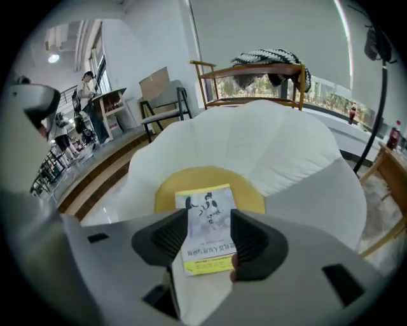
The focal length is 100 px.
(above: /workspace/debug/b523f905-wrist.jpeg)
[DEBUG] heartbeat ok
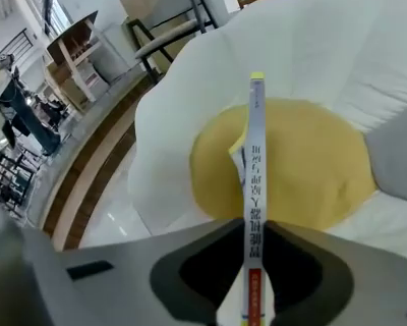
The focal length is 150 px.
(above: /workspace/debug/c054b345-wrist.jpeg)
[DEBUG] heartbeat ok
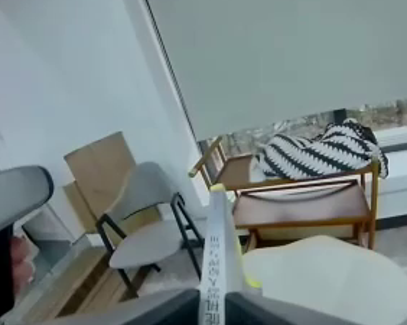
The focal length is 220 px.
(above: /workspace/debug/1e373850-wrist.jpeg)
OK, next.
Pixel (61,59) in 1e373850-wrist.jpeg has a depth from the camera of 1.299 meters.
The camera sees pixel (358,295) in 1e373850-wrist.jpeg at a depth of 0.520 meters.
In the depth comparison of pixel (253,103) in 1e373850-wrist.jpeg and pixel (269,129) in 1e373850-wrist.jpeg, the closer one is pixel (253,103) in 1e373850-wrist.jpeg.
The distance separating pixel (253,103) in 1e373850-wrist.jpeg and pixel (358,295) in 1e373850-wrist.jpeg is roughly 1.081 meters.
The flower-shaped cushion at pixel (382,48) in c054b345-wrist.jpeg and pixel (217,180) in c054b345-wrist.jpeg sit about 0.464 meters from each other.
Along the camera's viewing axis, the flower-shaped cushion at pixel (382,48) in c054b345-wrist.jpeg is 0.117 meters out.
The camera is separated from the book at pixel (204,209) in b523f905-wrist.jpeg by 0.291 meters.
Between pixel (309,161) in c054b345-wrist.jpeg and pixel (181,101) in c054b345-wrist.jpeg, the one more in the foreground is pixel (309,161) in c054b345-wrist.jpeg.
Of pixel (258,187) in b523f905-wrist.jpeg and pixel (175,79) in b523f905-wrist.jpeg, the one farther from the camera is pixel (175,79) in b523f905-wrist.jpeg.
